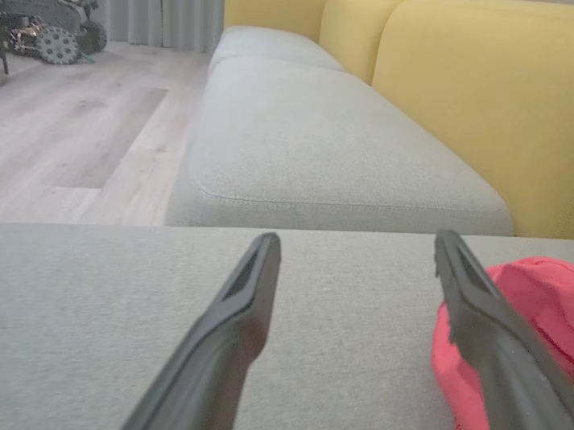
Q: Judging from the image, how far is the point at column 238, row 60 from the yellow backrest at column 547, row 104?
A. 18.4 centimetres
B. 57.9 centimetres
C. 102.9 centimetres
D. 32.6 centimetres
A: C
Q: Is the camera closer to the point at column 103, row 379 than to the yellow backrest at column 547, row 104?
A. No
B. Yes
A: B
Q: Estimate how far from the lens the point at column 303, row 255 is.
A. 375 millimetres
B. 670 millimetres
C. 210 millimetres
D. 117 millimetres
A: A
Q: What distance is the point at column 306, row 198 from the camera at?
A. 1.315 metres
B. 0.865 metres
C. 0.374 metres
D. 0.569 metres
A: D
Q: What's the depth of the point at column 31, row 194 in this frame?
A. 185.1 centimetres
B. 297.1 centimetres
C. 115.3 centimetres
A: C
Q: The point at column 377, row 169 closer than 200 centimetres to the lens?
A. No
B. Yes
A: B
